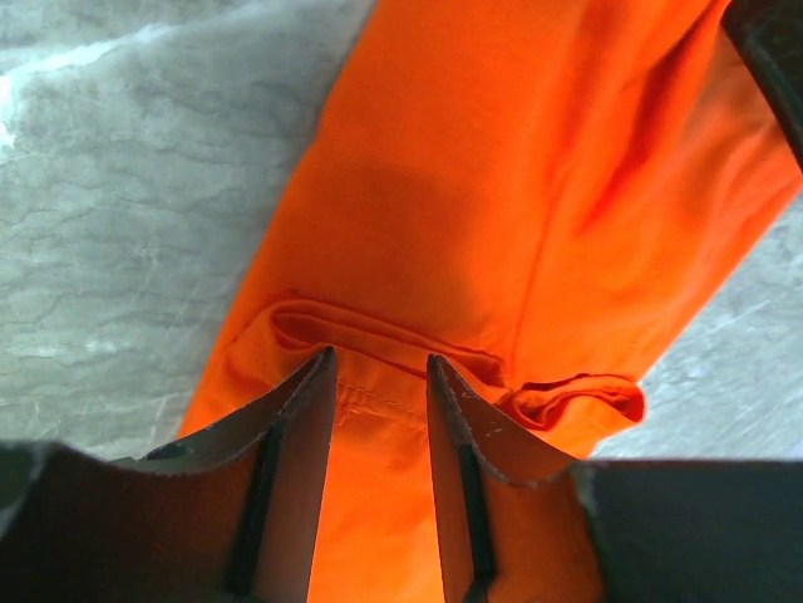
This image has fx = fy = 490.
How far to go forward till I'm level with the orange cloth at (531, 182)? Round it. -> 4 centimetres in the pointing direction.
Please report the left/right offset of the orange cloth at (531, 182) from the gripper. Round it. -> About 4 centimetres to the right.
